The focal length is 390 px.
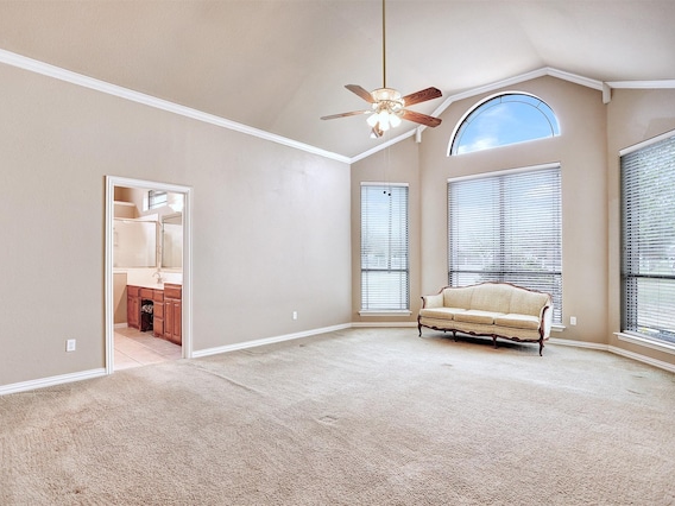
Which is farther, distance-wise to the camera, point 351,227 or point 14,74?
point 351,227

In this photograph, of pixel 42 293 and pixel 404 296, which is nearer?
pixel 42 293

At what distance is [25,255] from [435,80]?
549 cm

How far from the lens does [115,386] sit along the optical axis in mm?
3887

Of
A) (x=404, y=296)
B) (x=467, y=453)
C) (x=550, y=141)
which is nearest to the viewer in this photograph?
(x=467, y=453)

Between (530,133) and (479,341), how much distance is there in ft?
10.9

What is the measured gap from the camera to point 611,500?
6.55ft

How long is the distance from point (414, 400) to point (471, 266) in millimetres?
3710

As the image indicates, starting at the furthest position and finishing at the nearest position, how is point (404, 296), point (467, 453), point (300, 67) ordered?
point (404, 296)
point (300, 67)
point (467, 453)

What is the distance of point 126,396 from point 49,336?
1053 millimetres

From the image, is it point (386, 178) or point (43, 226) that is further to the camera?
point (386, 178)

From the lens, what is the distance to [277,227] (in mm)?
6010

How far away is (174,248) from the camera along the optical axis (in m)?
7.32

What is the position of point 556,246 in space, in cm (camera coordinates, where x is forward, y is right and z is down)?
(576, 329, -10)

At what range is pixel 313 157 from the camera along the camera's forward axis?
6.56m

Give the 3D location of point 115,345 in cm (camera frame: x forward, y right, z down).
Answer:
(583, -327, 136)

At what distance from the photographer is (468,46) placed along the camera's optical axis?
492 cm

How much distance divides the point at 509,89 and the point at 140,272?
7337mm

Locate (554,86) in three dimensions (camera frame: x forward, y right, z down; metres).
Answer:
(5.72, 3.24, -2.49)

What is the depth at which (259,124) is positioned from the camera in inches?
218

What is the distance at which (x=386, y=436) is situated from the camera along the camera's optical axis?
2746 mm

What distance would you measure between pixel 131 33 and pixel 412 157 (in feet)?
15.6

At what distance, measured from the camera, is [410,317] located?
704 cm
